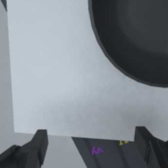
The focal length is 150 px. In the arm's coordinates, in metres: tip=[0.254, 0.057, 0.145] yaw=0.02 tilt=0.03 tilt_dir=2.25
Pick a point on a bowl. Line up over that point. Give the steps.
Bowl: at (152, 36)
Where the gripper would land: (88, 104)
Error right in the picture ≈ 0.076 m
Error up in the picture ≈ 0.089 m
Picture right, in the arm's axes = (cos(yaw), sin(yaw)) = (cos(0.02), sin(0.02)) = (1.000, 0.020)
Picture up, in the arm's axes = (-sin(yaw), cos(yaw)) = (-0.020, 1.000)
Move = error right × picture right + error up × picture up = 0.076 × (1.000, 0.020) + 0.089 × (-0.020, 1.000) = (0.074, 0.091) m
New position = tip + move = (0.254, 0.057) + (0.074, 0.091) = (0.328, 0.148) m
Length of the move = √(0.074² + 0.091²) = 0.117 m
Already lined up (within 0.02 m)? 0.117 ≥ 0.02, so no
